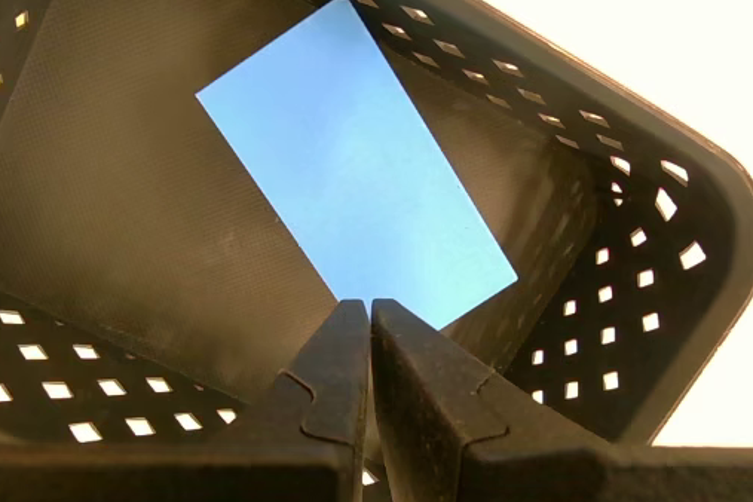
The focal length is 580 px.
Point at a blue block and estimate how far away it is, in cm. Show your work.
Location: (355, 170)
Edge pixels: (270, 44), (453, 319)
Size in pixels = sqrt((453 - 270)^2 + (319 - 44)^2) = 330 px
Real size ≈ 9.2 cm
Distance = focal length * real size / size in pixels = 580 * 9.2 / 330 = 16.2 cm
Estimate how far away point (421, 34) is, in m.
0.164
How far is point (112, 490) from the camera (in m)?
0.034
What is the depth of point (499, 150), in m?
0.207
